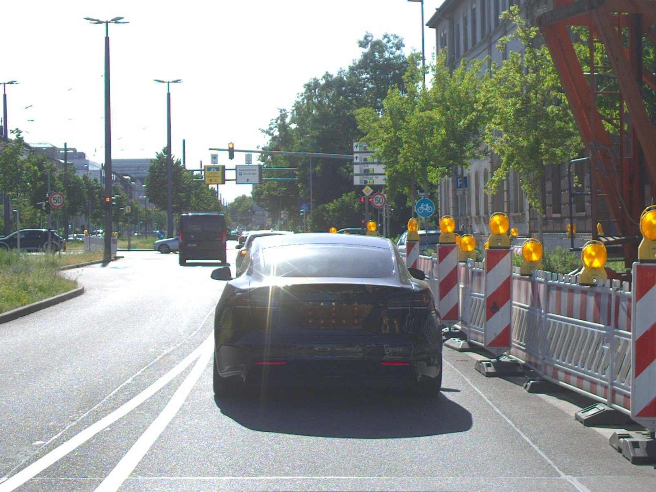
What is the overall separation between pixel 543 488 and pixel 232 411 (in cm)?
372

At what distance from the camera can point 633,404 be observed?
10.4 metres

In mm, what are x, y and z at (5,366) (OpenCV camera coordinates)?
(-3406, 1267, 14906)

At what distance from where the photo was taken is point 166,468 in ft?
29.3

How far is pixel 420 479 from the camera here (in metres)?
8.57

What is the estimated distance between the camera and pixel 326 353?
10861 mm

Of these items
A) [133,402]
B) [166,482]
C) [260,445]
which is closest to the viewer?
[166,482]

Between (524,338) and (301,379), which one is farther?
(524,338)

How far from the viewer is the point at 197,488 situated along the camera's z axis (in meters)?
8.29

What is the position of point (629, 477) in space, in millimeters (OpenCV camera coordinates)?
(1913, 1455, 8879)

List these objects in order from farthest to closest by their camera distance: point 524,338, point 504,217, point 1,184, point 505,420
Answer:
point 504,217 > point 1,184 > point 524,338 > point 505,420

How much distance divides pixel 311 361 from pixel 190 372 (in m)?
3.77

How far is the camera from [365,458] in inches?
367

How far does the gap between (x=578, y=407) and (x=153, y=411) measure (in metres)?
3.63

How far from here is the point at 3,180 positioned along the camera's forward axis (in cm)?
5040

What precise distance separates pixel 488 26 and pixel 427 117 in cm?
2134

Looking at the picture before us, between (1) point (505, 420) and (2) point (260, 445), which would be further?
(1) point (505, 420)

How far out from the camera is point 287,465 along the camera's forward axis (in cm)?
900

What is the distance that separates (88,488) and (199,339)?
10.4m

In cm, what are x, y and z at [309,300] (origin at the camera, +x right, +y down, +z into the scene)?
(-15, 43, 1111)

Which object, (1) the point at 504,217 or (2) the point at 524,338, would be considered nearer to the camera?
(2) the point at 524,338

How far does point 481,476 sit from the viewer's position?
8.70 m

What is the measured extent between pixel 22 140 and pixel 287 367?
5047cm
